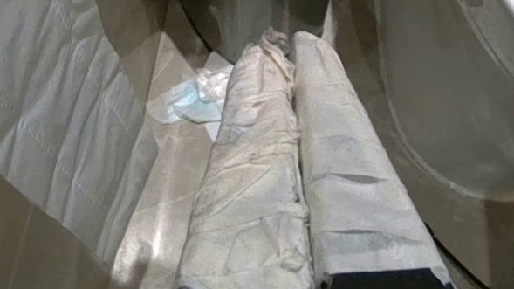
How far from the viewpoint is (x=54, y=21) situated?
0.243 metres

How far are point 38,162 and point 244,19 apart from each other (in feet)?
1.565

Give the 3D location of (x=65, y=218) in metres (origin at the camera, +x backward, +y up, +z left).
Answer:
(-0.305, -0.040, 0.105)

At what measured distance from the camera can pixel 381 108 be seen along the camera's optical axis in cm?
81.3

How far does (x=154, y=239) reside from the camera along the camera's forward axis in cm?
72.0

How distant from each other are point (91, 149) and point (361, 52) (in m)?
0.604

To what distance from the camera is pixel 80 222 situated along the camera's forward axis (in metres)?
0.326

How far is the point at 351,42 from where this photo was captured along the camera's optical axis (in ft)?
2.801

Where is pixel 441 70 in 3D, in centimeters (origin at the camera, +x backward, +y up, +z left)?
(-67.5, 9.0, -21.8)

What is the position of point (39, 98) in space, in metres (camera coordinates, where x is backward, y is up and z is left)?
(-0.245, 0.021, 0.098)

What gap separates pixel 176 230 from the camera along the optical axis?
72.3cm

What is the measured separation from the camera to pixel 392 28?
2.665ft

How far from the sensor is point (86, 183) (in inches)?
12.62

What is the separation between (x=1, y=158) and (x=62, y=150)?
0.189 ft

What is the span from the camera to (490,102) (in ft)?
1.713
